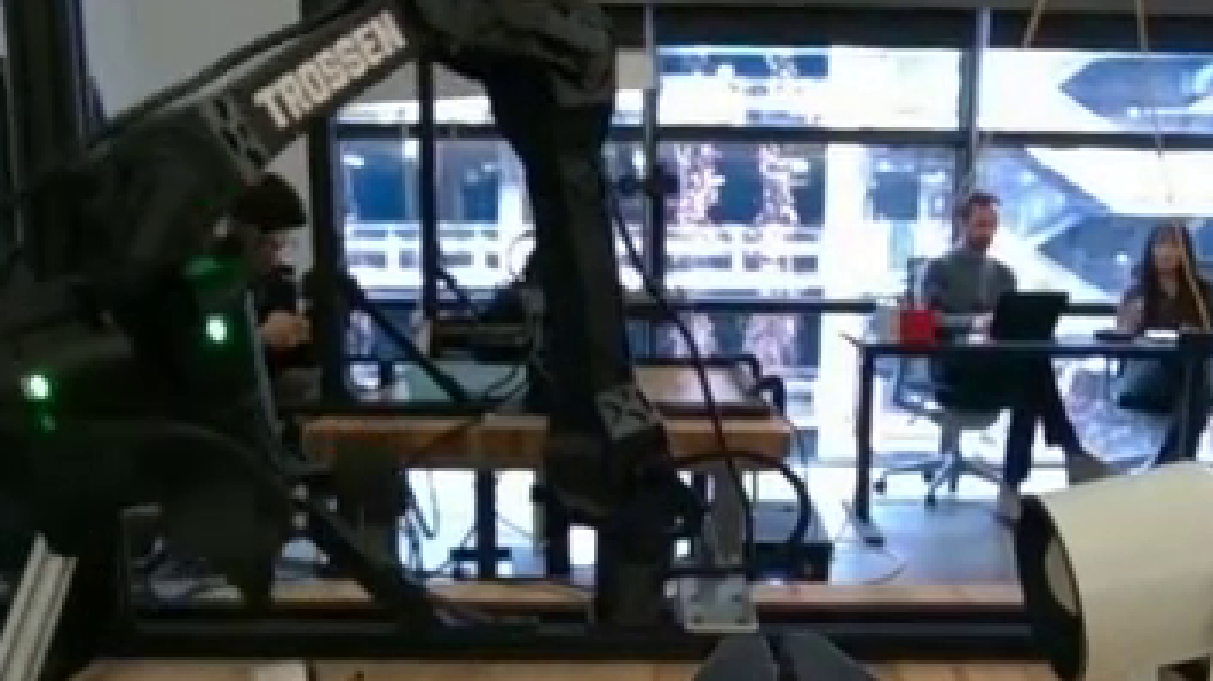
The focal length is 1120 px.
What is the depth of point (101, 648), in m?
0.739
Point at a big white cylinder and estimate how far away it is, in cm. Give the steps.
Position in the image: (1142, 538)
Edge pixels: (1166, 468), (1210, 645)
Size in pixels = √((1210 - 1166)² + (645 - 468)²) = 182 px
Actual size ≈ 9.4 cm
Depth = focal length · actual size / size in pixels = 1120 · 9.4 / 182 = 57.8 cm
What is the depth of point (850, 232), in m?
4.266
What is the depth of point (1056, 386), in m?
3.722
